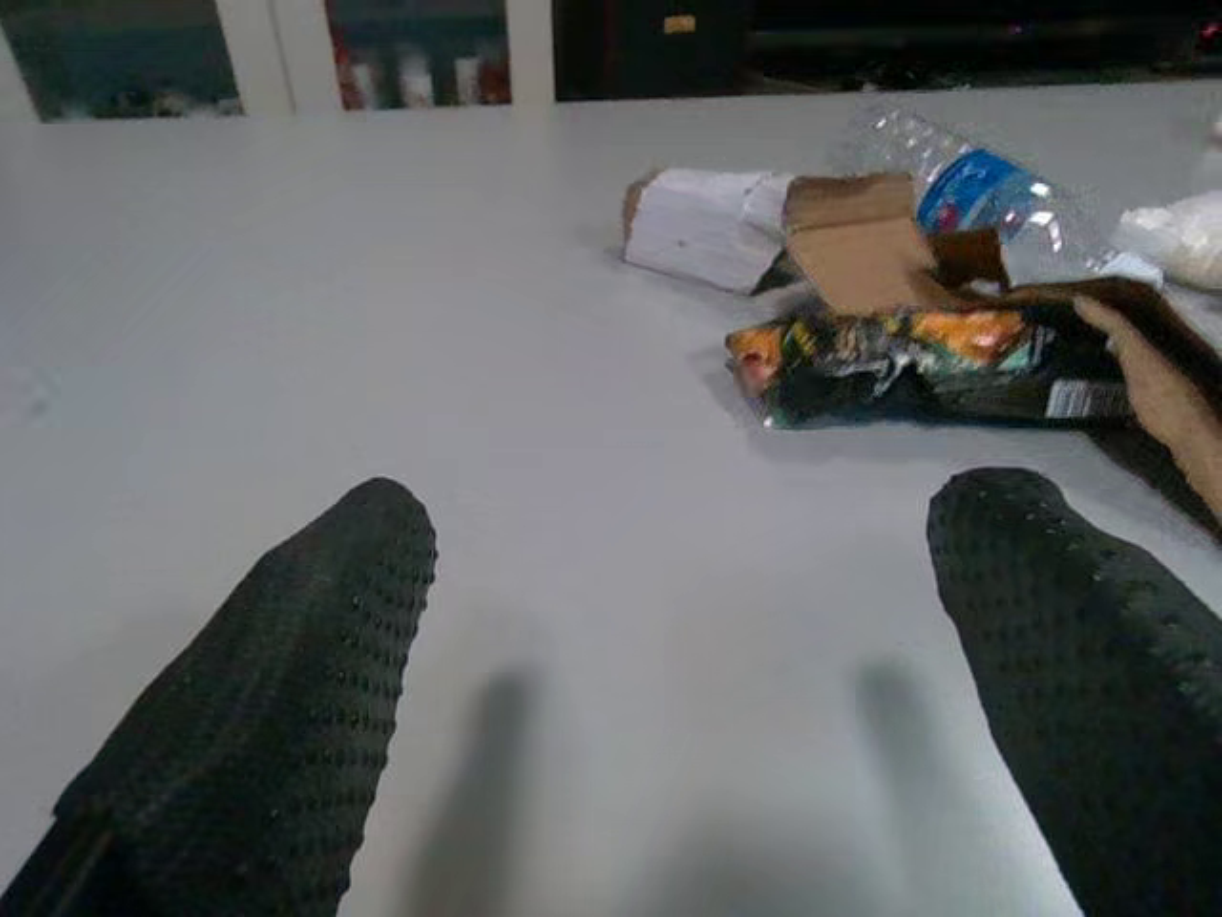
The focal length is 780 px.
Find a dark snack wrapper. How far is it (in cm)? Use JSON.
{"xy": [1033, 363], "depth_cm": 22.8}
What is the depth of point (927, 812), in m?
0.139
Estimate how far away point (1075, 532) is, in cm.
7.7
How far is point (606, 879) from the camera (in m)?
0.129
